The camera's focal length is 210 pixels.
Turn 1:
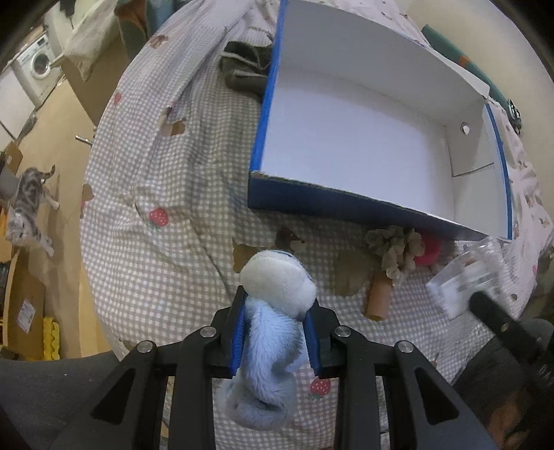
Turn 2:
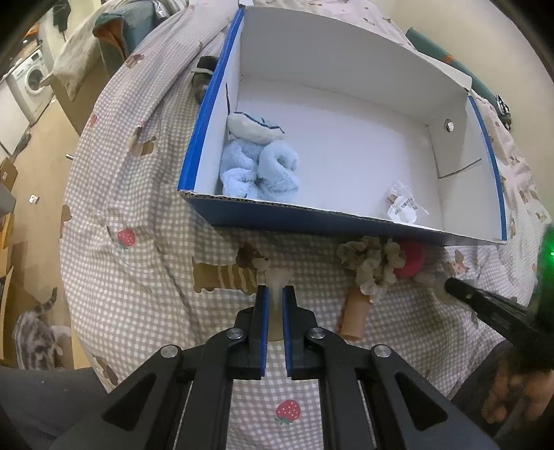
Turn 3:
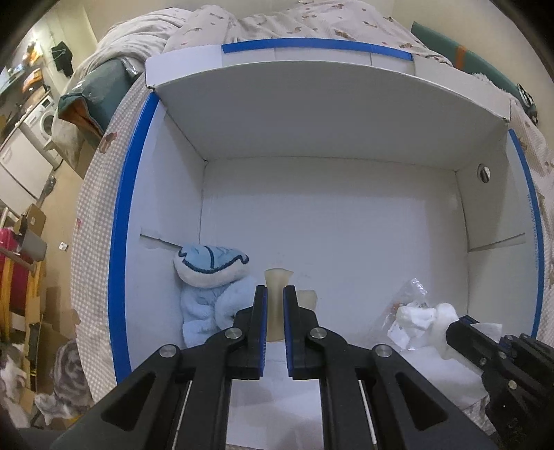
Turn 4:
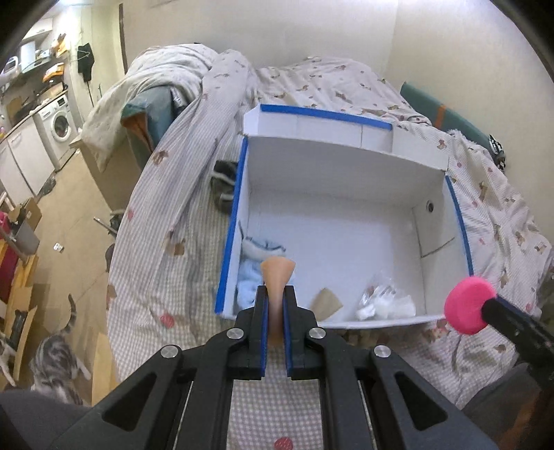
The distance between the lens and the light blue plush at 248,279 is 277mm.
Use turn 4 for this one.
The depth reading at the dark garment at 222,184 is 414mm.
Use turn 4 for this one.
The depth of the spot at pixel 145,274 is 304mm.
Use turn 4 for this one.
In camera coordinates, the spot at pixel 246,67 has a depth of 906mm.
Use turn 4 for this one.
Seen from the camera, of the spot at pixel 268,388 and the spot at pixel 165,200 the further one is the spot at pixel 165,200.
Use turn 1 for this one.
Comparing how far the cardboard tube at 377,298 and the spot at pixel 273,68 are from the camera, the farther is the cardboard tube at 377,298.
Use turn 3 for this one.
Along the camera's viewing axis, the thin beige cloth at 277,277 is 137mm out.
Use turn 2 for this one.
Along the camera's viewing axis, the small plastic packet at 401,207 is 238mm out.
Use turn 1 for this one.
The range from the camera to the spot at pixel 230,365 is 65mm.
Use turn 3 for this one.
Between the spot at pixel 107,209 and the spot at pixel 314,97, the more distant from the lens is the spot at pixel 107,209.
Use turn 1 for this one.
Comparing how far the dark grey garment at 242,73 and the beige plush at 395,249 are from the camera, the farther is the dark grey garment.
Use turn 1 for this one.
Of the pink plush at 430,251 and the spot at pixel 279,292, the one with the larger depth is the pink plush at 430,251.
